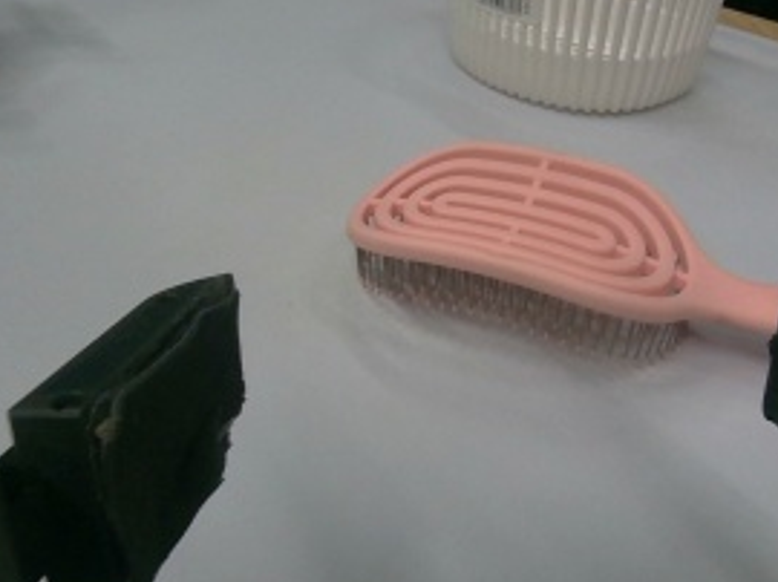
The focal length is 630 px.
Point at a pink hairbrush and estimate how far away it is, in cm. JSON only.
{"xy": [522, 237], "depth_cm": 19.5}
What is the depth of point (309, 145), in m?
0.305
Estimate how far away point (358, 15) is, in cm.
44.0
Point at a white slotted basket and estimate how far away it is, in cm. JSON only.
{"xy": [583, 4], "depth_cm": 29.2}
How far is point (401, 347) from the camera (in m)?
0.207
